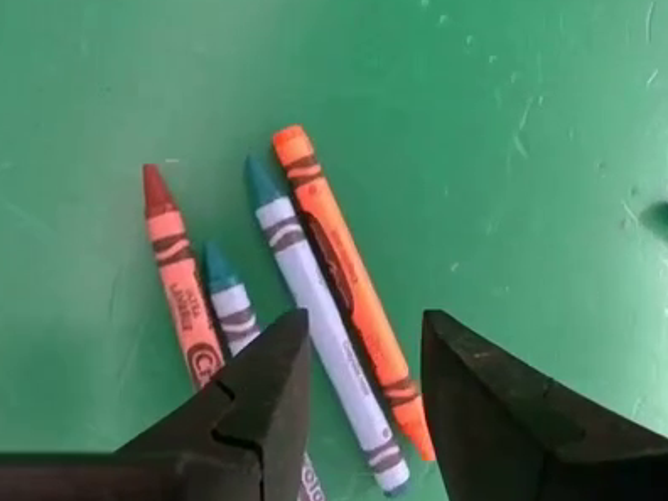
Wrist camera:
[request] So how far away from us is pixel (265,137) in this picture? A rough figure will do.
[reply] 14 cm
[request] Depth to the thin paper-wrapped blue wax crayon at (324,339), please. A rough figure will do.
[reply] 13 cm
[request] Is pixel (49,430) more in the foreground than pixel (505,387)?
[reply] No
